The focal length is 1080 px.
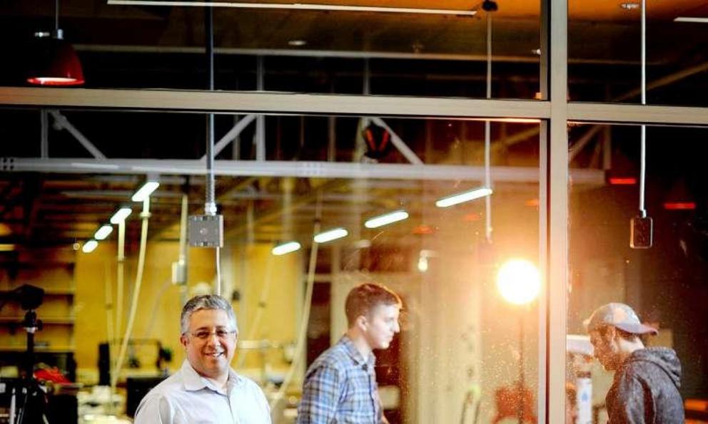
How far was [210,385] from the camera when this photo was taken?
11.5 feet

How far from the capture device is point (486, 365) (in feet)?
18.9

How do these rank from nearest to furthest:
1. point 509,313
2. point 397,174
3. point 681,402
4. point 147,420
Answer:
1. point 147,420
2. point 681,402
3. point 509,313
4. point 397,174

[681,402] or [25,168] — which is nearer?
[681,402]

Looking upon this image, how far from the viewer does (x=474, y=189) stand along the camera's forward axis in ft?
35.6

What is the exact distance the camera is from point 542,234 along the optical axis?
3.69 meters

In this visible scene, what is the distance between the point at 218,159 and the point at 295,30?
2.40 meters

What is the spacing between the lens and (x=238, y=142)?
10727mm

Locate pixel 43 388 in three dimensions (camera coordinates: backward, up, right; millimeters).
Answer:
(-8133, -1339, -2351)

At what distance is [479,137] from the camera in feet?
38.5

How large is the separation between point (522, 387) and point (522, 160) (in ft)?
25.3

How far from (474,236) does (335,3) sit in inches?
234

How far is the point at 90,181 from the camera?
34.3 ft

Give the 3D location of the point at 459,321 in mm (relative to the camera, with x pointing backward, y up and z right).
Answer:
(-11477, -1166, 1124)

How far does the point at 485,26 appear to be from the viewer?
25.1 ft

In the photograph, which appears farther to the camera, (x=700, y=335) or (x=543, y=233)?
(x=700, y=335)

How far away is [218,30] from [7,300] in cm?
397

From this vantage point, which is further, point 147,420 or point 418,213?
point 418,213

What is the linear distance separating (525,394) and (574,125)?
101 cm

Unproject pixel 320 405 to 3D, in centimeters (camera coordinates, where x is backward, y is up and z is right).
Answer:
(-461, -83, -14)

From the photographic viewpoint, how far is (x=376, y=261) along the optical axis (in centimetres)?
1281

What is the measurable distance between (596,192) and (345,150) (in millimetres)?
2593

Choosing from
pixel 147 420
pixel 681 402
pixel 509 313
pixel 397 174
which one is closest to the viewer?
pixel 147 420
